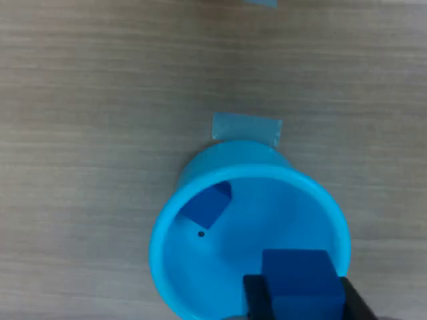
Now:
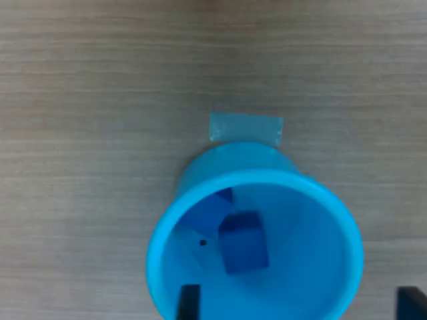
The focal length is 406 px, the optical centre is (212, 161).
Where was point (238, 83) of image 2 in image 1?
[241, 86]
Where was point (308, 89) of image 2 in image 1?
[306, 95]
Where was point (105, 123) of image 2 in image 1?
[114, 117]
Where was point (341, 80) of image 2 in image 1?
[338, 87]
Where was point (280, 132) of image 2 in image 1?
[279, 133]
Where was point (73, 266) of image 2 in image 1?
[77, 253]
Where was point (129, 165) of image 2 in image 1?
[135, 158]
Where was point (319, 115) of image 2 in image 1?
[316, 120]
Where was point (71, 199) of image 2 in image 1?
[79, 188]
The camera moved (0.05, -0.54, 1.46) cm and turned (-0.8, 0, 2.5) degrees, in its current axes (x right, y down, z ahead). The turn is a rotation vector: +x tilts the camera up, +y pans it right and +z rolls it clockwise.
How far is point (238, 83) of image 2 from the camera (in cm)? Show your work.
In image 1: (241, 86)
Lens distortion: small
Corrected for the turn = (241, 86) rotated by (0.8, 0, -2.5) degrees = (238, 79)
Disparity in y = 79 − 83 = -4 px, too small to triangulate
Estimated depth ≈ 23.4 cm
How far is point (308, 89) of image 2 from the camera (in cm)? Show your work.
In image 1: (306, 95)
Lens distortion: small
Corrected for the turn = (306, 95) rotated by (0.8, 0, -2.5) degrees = (303, 85)
Disparity in x = 303 − 308 = -5 px, too small to triangulate
Estimated depth ≈ 23.7 cm
